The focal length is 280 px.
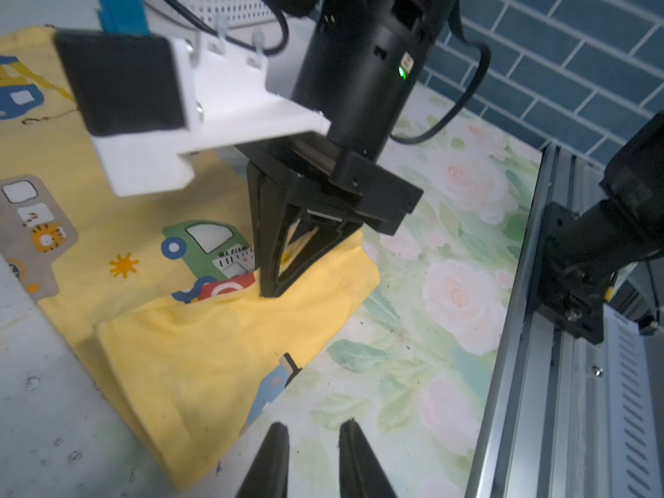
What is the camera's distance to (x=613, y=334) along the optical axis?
12.16 inches

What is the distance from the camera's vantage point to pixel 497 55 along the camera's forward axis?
1.752 feet

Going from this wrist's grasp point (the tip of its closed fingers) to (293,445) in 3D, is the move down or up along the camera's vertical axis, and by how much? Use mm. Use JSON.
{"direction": "down", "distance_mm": 55}

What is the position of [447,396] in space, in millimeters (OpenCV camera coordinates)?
(88, 105, 213)

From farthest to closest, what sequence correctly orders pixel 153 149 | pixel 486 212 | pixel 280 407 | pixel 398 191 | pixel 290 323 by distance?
1. pixel 486 212
2. pixel 290 323
3. pixel 280 407
4. pixel 398 191
5. pixel 153 149

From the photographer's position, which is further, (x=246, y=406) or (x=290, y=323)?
(x=290, y=323)

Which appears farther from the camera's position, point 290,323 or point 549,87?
point 549,87

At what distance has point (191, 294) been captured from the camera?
0.176 meters

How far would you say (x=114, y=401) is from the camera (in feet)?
0.481

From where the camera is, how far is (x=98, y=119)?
0.086m

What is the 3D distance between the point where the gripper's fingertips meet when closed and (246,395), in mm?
89

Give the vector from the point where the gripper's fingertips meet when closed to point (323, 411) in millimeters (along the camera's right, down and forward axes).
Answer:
(0, 44, 86)

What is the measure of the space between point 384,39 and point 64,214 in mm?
240

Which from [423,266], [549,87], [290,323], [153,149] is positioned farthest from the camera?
[549,87]

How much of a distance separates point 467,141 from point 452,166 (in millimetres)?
90

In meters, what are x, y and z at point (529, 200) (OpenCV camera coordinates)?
(0.280, -0.063, 0.422)

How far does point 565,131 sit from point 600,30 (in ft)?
0.436

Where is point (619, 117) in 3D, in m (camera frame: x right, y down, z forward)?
(0.462, -0.198, 0.498)

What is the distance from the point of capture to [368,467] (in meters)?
0.068

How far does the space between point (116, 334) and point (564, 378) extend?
0.353 meters

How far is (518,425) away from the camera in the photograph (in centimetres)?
21.8

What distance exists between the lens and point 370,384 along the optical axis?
0.652ft

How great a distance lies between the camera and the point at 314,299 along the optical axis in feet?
0.688

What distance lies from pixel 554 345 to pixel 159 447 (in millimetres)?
333

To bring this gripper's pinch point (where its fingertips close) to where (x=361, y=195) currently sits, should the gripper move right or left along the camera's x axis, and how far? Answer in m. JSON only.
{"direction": "right", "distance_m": 0.020}

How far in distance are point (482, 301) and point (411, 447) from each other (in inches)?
6.06

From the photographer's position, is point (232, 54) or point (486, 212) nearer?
point (232, 54)
